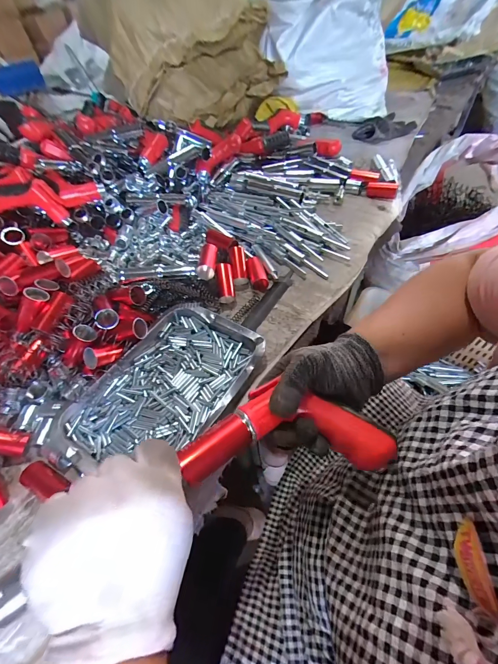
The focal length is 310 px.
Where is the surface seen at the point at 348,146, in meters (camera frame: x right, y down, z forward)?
(0.273, -0.509, 0.839)

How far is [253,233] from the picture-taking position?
58.9 cm

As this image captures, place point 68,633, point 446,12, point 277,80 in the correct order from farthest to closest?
point 446,12 → point 277,80 → point 68,633

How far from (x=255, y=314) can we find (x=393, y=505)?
0.326 meters

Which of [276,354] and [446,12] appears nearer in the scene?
[276,354]

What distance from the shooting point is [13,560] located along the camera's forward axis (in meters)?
0.322

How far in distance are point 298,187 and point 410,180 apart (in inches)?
11.75

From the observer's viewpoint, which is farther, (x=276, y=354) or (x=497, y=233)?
(x=497, y=233)

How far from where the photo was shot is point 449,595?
0.165 metres

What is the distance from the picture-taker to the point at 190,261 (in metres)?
0.558

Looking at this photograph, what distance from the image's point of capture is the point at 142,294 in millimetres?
481

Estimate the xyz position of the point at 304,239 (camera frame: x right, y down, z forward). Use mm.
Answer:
(103, -171, 567)

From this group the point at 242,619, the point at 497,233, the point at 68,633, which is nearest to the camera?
the point at 68,633

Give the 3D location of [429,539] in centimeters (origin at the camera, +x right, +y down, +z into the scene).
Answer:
(11.7, 13.4, 19.8)

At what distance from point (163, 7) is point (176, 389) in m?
0.995

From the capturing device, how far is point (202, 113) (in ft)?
2.745

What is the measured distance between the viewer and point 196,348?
0.453 m

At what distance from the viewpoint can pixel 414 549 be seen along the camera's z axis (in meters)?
0.198

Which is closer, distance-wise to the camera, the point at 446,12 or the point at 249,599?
the point at 249,599

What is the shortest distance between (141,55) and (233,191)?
50.1 centimetres

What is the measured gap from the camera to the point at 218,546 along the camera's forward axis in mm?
667

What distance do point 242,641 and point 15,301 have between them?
55.6 cm

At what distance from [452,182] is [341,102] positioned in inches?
16.25
